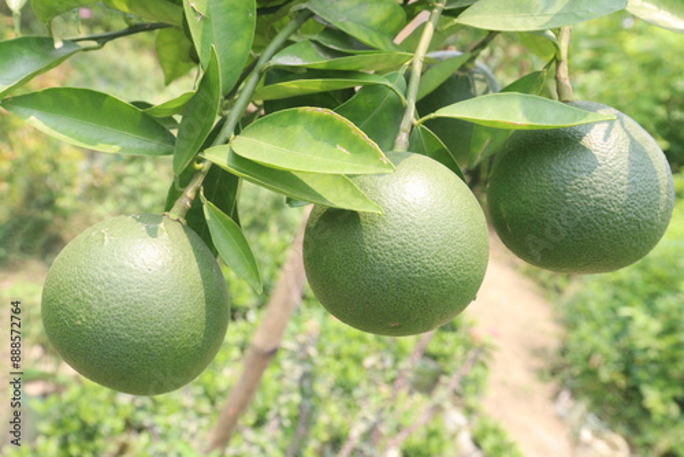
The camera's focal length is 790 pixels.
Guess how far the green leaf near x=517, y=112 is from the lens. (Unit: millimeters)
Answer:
359 millimeters
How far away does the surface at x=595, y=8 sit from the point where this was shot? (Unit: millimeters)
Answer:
361 millimeters
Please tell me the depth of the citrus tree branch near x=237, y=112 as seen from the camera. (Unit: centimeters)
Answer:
35.9 centimeters
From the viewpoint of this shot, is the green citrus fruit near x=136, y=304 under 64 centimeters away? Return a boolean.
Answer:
true
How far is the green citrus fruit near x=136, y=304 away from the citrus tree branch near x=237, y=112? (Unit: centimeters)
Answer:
9.7 centimeters
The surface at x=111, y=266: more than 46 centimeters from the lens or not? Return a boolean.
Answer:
false
